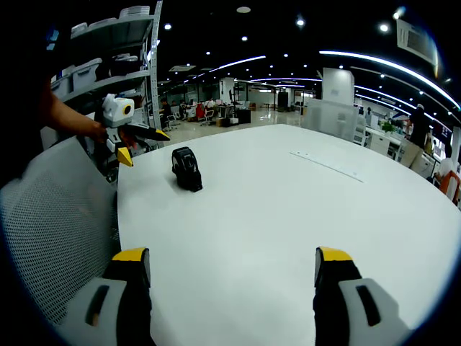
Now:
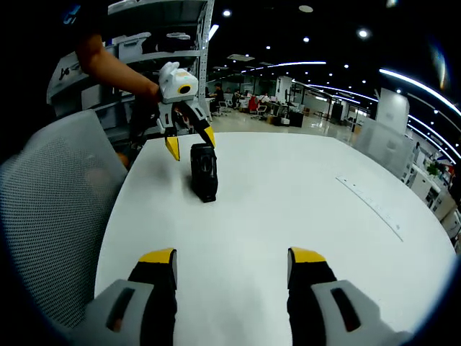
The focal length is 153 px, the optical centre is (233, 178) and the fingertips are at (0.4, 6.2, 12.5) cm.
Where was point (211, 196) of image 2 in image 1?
[200, 185]
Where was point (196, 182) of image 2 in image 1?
[183, 179]
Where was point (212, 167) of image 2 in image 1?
[194, 163]
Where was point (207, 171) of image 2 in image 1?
[192, 166]
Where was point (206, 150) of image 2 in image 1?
[186, 151]
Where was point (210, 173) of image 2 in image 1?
[194, 168]
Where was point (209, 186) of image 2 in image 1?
[196, 178]
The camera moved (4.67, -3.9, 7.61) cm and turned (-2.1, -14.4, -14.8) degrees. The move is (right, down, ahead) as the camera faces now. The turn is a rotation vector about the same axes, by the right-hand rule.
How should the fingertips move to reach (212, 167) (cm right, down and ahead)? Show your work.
In image 1: (194, 163)
Lens distortion: small
With the camera's turn undone = (194, 163) rotated by (2.1, 14.4, 14.8) degrees = (238, 153)
Parallax in x = 238 − 212 = 26 px
Pixels from centre = 238 − 233 = 5 px
Depth = (focal length × move right − pixels from centre × move ahead) / parallax = (153 × 4.67 − 5 × 7.61) / 26 = (714.51 − 38.05) / 26 = 676.46 / 26 = 26.0 cm
Right of the camera = (x − centre x) × depth / focal length = (212 − 233) × 26.0 / 153 = -3.6 cm
Down from the camera = (y − centre y) × depth / focal length = (167 − 178) × 26.0 / 153 = -1.9 cm
Offset = (right, down, depth) − fingertips = (-3.6, -1.9, 26.0) − (0.4, 6.2, 12.5) = (-4.0, -8.1, 13.5) cm
Between the fingers? no
